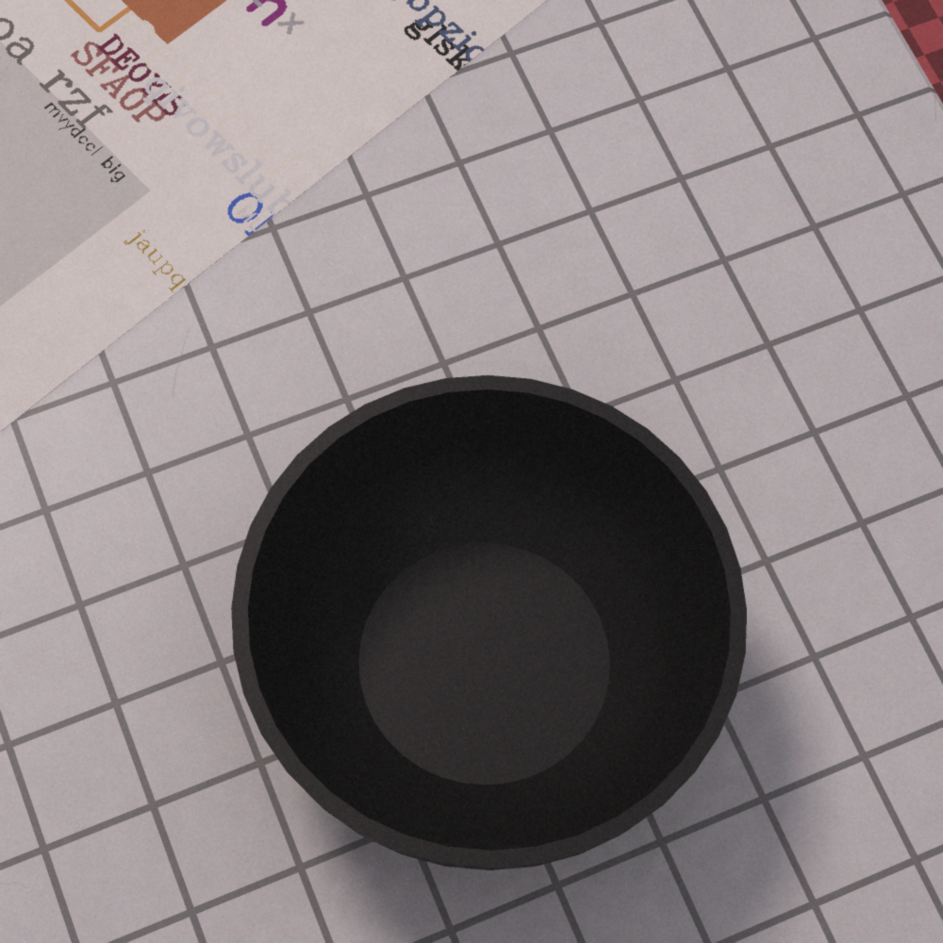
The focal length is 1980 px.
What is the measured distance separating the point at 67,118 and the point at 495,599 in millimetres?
147

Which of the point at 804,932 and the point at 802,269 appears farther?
the point at 802,269

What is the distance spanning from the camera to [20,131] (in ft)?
1.432

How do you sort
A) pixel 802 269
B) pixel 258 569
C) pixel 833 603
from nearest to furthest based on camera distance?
pixel 258 569
pixel 833 603
pixel 802 269

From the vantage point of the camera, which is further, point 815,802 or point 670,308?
point 670,308

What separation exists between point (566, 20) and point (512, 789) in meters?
0.180

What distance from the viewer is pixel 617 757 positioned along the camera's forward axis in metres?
0.376

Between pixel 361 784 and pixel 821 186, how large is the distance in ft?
0.558

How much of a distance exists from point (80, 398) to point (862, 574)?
0.166 metres

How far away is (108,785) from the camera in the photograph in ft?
1.254

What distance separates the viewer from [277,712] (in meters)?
0.361

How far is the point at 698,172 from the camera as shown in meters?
0.437

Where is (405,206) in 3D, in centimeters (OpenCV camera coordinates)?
(-1.5, -5.8, 43.2)

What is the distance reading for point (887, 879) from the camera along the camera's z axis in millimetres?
379

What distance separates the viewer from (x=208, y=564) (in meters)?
0.400

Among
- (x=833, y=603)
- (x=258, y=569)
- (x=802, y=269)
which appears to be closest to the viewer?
(x=258, y=569)

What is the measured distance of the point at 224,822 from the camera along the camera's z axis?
38.0 cm

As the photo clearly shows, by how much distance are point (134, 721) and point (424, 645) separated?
59 millimetres

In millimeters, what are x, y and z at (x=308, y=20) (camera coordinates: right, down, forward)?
(-37, -103, 449)

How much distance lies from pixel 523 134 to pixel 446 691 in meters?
0.131

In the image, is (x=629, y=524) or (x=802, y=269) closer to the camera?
(x=629, y=524)

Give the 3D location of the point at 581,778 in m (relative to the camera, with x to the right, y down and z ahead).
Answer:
(0.021, 0.058, 0.376)

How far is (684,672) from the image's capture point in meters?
0.375
